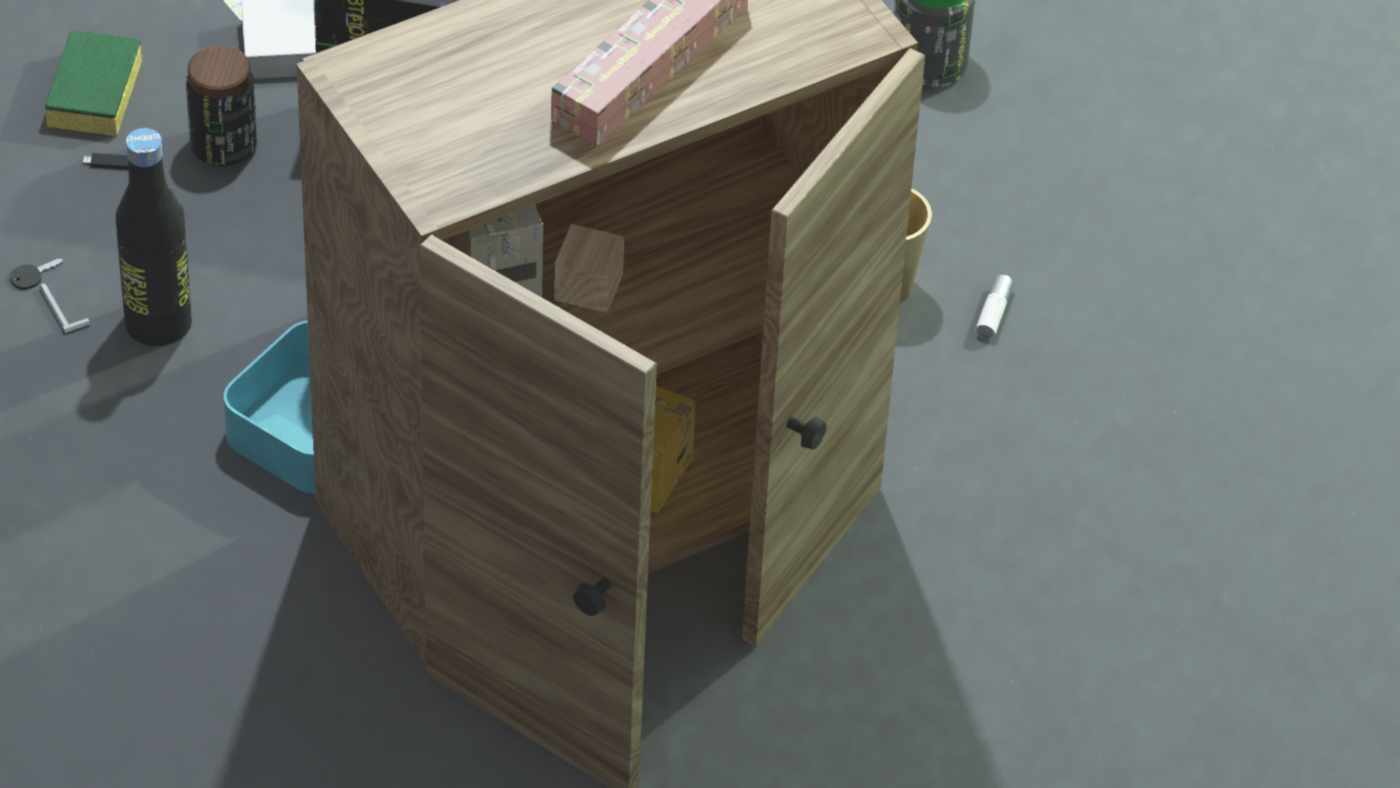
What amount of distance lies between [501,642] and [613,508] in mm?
272

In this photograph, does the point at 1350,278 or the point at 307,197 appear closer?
the point at 307,197

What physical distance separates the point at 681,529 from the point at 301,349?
389mm

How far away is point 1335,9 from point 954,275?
0.528 metres

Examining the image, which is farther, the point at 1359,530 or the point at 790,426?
the point at 1359,530

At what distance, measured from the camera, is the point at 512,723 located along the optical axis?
12.389 feet

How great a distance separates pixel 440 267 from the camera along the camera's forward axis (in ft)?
11.220

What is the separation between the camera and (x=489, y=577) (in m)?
3.654

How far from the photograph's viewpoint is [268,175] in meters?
4.195

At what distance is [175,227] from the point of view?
3.955m

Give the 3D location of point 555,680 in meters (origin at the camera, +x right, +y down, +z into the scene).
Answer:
(-0.117, 0.233, 3.691)

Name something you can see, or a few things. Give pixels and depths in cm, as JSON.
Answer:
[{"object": "box", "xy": [277, 35], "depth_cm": 427.3}, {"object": "hex key", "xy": [59, 313], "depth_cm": 406.5}]

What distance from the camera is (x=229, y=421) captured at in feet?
12.959

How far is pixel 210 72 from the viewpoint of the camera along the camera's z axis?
13.561 ft

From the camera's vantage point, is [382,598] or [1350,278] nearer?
[382,598]

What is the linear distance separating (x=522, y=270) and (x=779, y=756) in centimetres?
50.0

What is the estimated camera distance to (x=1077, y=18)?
4372mm

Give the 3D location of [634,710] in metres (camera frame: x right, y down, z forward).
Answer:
(-0.053, 0.255, 3.651)
